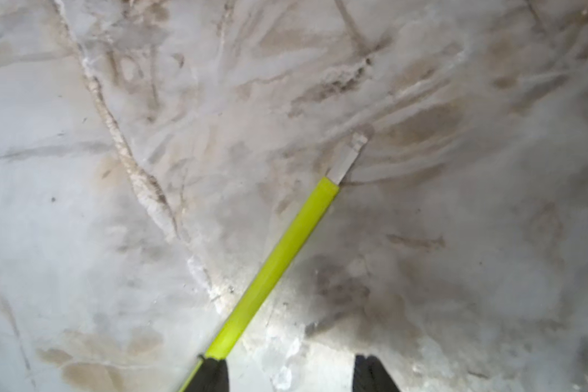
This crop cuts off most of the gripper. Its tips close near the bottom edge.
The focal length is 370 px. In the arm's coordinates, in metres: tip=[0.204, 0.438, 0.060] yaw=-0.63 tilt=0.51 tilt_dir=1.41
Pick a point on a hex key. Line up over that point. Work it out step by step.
Hex key: pixel (275, 260)
Spot straight below the gripper: (322, 314)
Gap right in the picture ≈ -0.017 m
Gap up in the picture ≈ 0.018 m
Picture right, in the arm's axes = (cos(yaw), sin(yaw)) = (cos(-0.63), sin(-0.63)) = (0.808, -0.589)
Picture up, in the arm's axes = (-sin(yaw), cos(yaw)) = (0.589, 0.808)
Move = gap right · picture right + gap up · picture up = -0.017 · (0.808, -0.589) + 0.018 · (0.589, 0.808) = (-0.003, 0.025) m
Goal = tip + move = (0.204, 0.438) + (-0.003, 0.025) = (0.201, 0.463) m
Distance to move = √((-0.003)² + 0.025²) = 0.025 m
Lined up already (within 0.02 m)? 0.025 ≥ 0.02, so no
